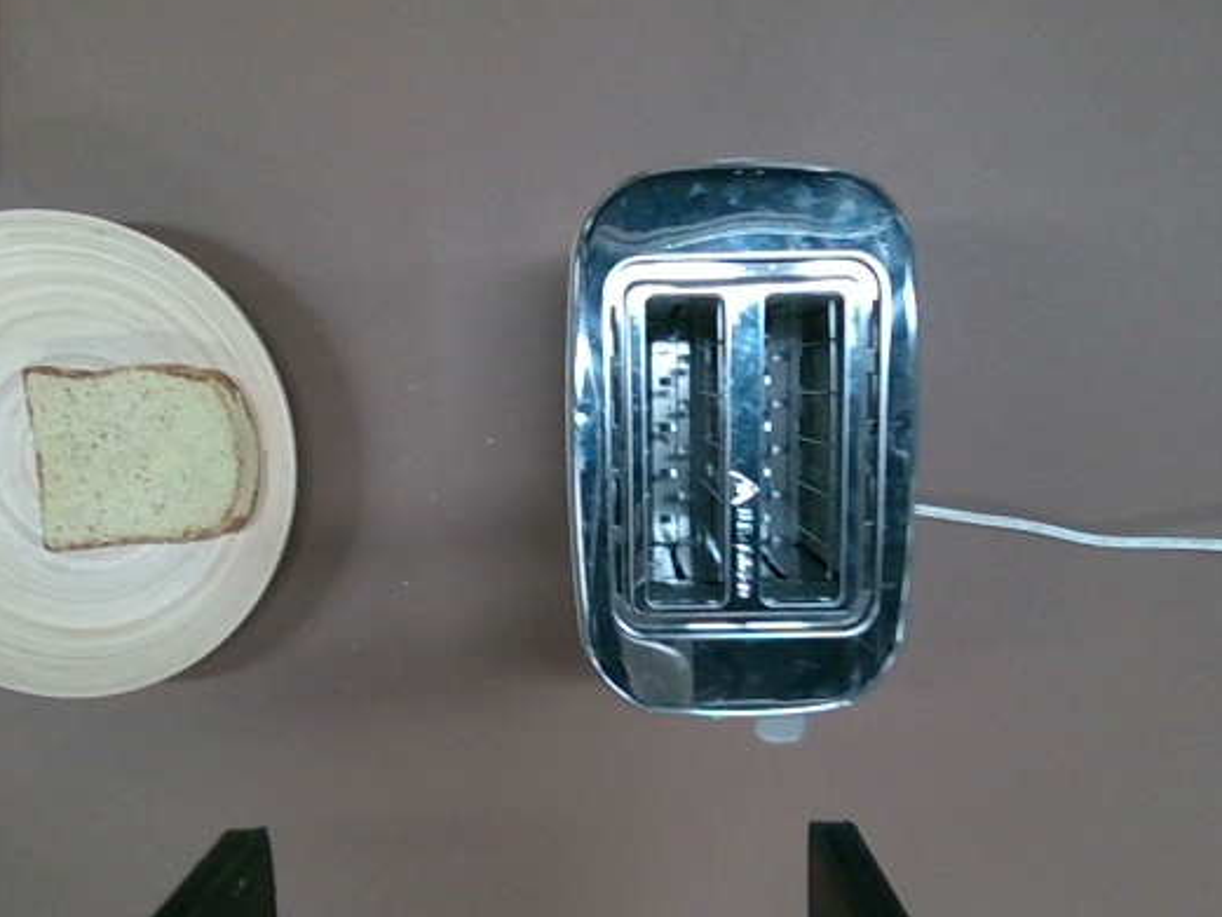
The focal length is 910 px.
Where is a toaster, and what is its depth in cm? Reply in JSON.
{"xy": [740, 359], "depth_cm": 40.5}
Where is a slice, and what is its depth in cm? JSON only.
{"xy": [151, 453], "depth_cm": 57.7}
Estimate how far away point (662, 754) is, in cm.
61.2
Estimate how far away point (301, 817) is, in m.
0.63
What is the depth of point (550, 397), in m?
0.58
